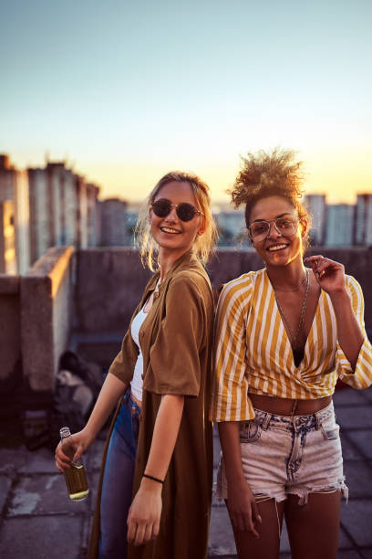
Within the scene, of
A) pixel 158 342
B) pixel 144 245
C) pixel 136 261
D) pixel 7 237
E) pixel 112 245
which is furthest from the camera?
pixel 112 245

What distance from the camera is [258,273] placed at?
1956mm

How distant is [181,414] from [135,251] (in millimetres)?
5263

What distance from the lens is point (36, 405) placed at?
15.1 feet

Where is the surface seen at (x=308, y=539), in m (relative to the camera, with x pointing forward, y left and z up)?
(1.79, -0.47, -0.99)

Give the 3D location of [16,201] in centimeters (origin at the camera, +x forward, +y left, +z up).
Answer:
(1064, 385, 177)

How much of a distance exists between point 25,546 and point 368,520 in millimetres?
2364

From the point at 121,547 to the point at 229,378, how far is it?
2.89ft

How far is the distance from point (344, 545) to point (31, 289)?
10.9 feet

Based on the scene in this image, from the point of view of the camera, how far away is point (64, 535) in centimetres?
313

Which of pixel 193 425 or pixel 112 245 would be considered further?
pixel 112 245

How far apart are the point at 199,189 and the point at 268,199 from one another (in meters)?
0.35

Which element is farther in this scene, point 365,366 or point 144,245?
point 144,245

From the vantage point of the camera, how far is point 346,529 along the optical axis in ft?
10.6

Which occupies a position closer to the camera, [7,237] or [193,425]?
[193,425]

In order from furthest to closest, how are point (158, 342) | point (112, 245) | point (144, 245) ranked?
point (112, 245) > point (144, 245) > point (158, 342)

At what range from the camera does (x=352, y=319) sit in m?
1.75

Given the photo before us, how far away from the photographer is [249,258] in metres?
7.12

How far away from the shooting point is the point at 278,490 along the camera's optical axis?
5.93 feet

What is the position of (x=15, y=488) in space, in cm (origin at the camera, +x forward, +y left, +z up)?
(367, 134, -164)

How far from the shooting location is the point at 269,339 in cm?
182

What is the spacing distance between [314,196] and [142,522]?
92.4 feet
